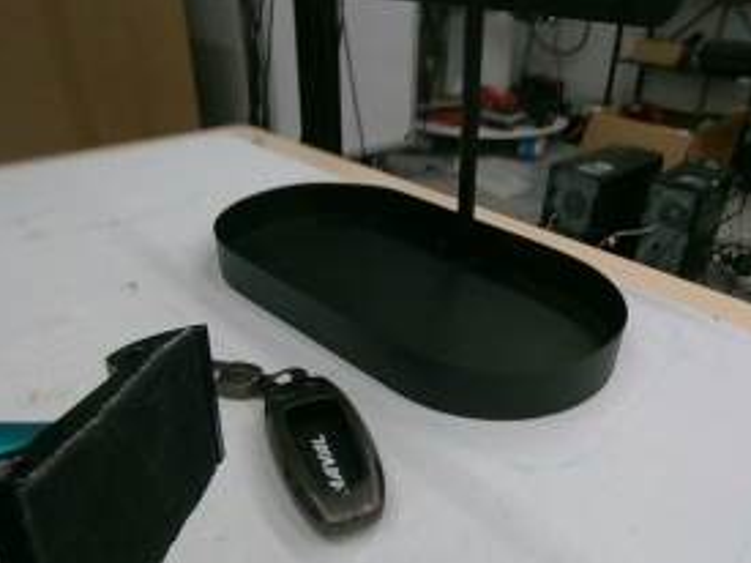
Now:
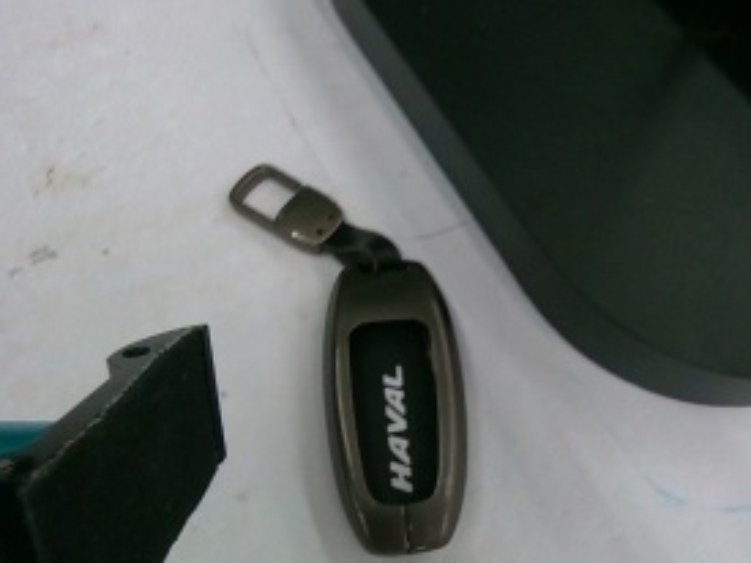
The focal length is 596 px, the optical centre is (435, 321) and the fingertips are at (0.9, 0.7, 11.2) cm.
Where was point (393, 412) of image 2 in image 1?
[323, 456]
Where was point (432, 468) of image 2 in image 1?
[359, 471]
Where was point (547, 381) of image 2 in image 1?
[424, 430]
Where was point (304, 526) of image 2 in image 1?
[272, 543]
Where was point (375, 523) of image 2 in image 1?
[327, 500]
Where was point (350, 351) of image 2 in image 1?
[286, 422]
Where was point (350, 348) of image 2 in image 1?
[286, 421]
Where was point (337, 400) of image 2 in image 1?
[283, 450]
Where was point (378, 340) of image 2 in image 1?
[303, 421]
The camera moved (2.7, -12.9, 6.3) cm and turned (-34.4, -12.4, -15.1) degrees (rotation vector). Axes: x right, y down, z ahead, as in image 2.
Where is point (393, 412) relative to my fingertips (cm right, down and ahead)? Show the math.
Same point in image 1: (323, 456)
Lens distortion: small
Corrected for the turn = (323, 456) rotated by (34.4, 12.4, 15.1) degrees = (471, 70)
Shift in y = 70 - 412 = -342 px
Pixels from centre = 70 - 321 = -251 px
Depth = (focal length · move down - pixels from centre · move ahead) / shift = (596 · (-12.9) - (-251) · 6.3) / (-342) = (-7688.4 - (-1581.3)) / (-342) = -6107.1 / (-342) = 17.9 cm
Right of the camera = (x - centre x) · depth / focal length = (393 - 435) · 17.9 / 596 = -1.3 cm
Down from the camera = (y - centre y) · depth / focal length = (412 - 321) · 17.9 / 596 = 2.7 cm
From the fingertips = (right, down, depth) - fingertips = (-1.3, 2.7, 17.9) - (0.9, 0.7, 11.2) = (-2.2, 2.0, 6.7) cm
If I closed now, would that point be between the fingertips? no
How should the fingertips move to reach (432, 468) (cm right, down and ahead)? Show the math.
Same point in image 1: (359, 471)
Lens distortion: small
Corrected for the turn = (359, 471) rotated by (34.4, 12.4, 15.1) degrees = (503, 95)
Shift in y = 95 - 468 = -373 px
Pixels from centre = 95 - 321 = -226 px
Depth = (focal length · move down - pixels from centre · move ahead) / shift = (596 · (-12.9) - (-226) · 6.3) / (-373) = (-7688.4 - (-1423.8)) / (-373) = -6264.6 / (-373) = 16.8 cm
Right of the camera = (x - centre x) · depth / focal length = (432 - 435) · 16.8 / 596 = -0.1 cm
Down from the camera = (y - centre y) · depth / focal length = (468 - 321) · 16.8 / 596 = 4.1 cm
From the fingertips = (right, down, depth) - fingertips = (-0.1, 4.1, 16.8) - (0.9, 0.7, 11.2) = (-1.0, 3.4, 5.6) cm
If I closed now, would that point be between the fingertips? no
